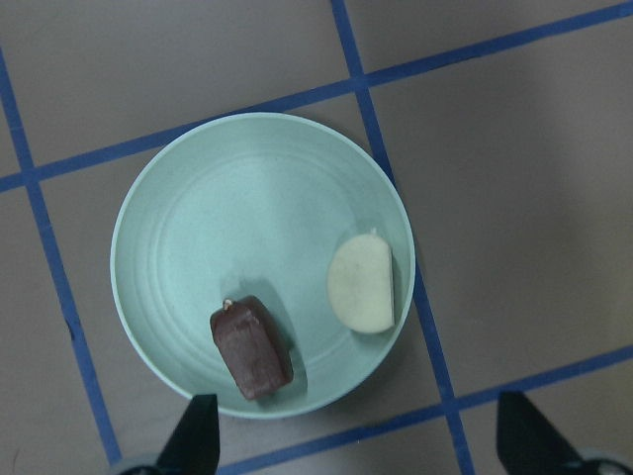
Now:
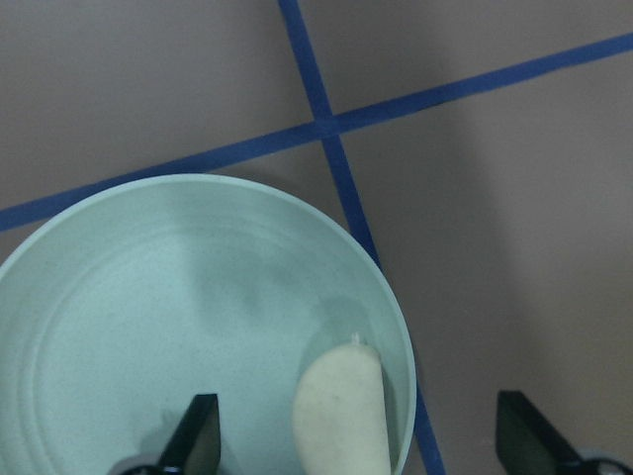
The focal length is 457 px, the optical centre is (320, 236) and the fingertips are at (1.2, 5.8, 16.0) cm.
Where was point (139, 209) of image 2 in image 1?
[228, 137]
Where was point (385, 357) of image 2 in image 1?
[394, 247]
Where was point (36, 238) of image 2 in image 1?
[162, 155]
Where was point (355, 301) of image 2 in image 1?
[375, 208]
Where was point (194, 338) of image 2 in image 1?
[262, 230]
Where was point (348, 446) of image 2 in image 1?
[364, 296]
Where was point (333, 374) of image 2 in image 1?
[355, 250]
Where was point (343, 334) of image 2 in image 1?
[365, 230]
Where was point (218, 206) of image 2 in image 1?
[280, 136]
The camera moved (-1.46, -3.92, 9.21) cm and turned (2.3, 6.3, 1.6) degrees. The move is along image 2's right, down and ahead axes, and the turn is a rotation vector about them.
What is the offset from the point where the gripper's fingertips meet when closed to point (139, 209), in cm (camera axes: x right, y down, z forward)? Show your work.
In image 1: (228, 137)
Lens distortion: small
Without the rotation = (228, 137) rotated by (-2.3, -6.3, -1.6) degrees = (173, 157)
Shift in y = 157 − 209 = -52 px
Pixels from centre = 157 − 236 = -79 px
Depth = (focal length × move down − pixels from centre × move ahead) / shift = (457 × (-3.92) − (-79) × 9.21) / (-52) = (-1791.44 − (-727.59)) / (-52) = -1063.85 / (-52) = 20.5 cm
Right of the camera = (x − centre x) × depth / focal length = (139 − 320) × 20.5 / 457 = -8.1 cm
Down from the camera = (y − centre y) × depth / focal length = (209 − 236) × 20.5 / 457 = -1.2 cm
From the fingertips = (right, down, depth) − fingertips = (-8.1, -1.2, 20.5) − (1.2, 5.8, 16.0) = (-9.3, -7.0, 4.5) cm
Would the fingertips close on that exact spot? no
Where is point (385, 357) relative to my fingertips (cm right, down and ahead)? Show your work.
In image 1: (394, 247)
Lens distortion: small
Without the rotation = (394, 247) rotated by (-2.3, -6.3, -1.6) degrees = (344, 264)
Shift in y = 264 − 357 = -93 px
Pixels from centre = 264 − 236 = 28 px
Depth = (focal length × move down − pixels from centre × move ahead) / shift = (457 × (-3.92) − 28 × 9.21) / (-93) = (-1791.44 − 257.88) / (-93) = -2049.32 / (-93) = 22.0 cm
Right of the camera = (x − centre x) × depth / focal length = (385 − 320) × 22.0 / 457 = 3.1 cm
Down from the camera = (y − centre y) × depth / focal length = (357 − 236) × 22.0 / 457 = 5.8 cm
From the fingertips = (right, down, depth) − fingertips = (3.1, 5.8, 22.0) − (1.2, 5.8, 16.0) = (1.9, 0.0, 6.0) cm
Would the fingertips close on that exact spot? no
